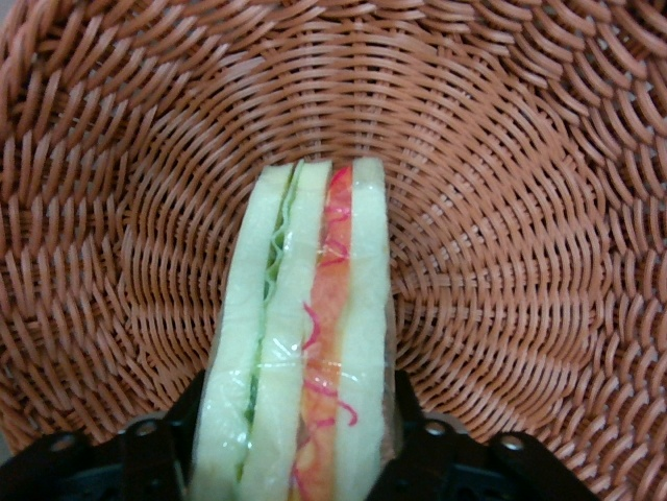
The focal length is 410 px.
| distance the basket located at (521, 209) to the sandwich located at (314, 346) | 10.5 centimetres |
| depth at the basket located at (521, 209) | 16.1 centimetres |
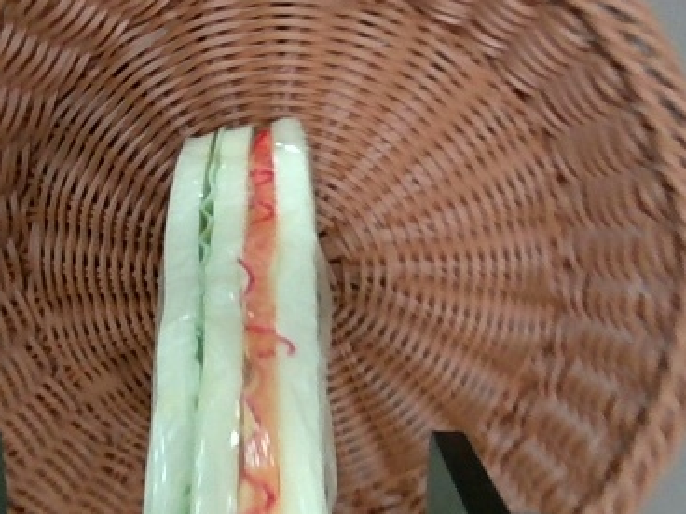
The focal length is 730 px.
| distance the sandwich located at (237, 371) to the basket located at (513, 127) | 14.4 centimetres |
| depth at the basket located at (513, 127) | 27.9 centimetres |
